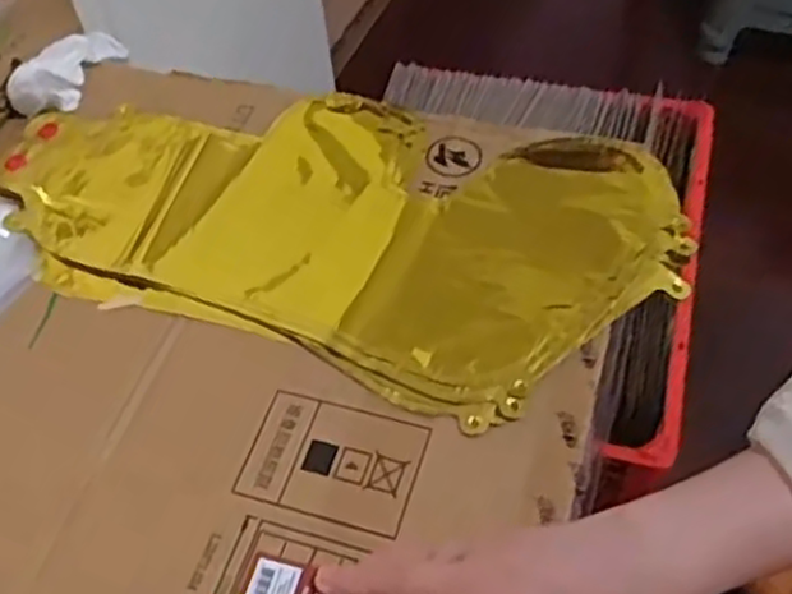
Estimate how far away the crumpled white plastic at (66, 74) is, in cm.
69.2
